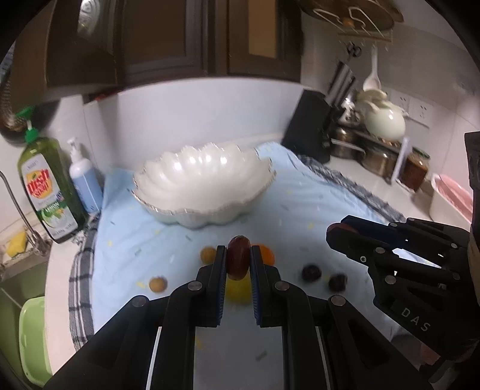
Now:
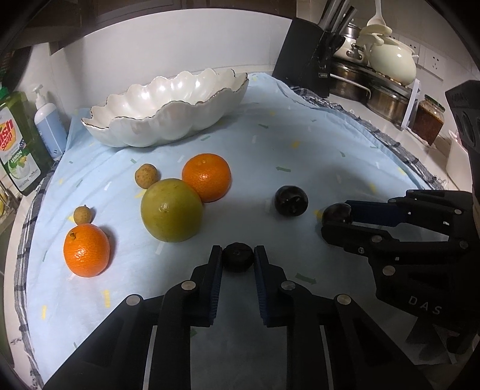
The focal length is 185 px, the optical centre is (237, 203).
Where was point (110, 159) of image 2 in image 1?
[165, 233]
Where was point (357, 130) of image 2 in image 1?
[353, 202]
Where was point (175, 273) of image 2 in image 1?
[249, 322]
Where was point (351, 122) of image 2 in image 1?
[349, 196]
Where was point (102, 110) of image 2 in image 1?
[143, 179]
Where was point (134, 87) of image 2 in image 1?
[167, 156]
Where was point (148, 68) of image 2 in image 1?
[178, 137]
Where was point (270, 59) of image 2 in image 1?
[280, 126]
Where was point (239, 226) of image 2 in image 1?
hidden
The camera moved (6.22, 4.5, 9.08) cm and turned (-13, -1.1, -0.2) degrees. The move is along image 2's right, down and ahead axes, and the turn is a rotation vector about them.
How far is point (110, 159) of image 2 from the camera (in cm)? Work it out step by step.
Match in image 1: (165, 233)
Lens distortion: too large to triangulate
Depth by eye ~ 21.4 cm
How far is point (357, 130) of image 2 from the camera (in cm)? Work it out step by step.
Match in image 1: (353, 202)
Lens distortion: too large to triangulate
Depth by eye ~ 25.1 cm
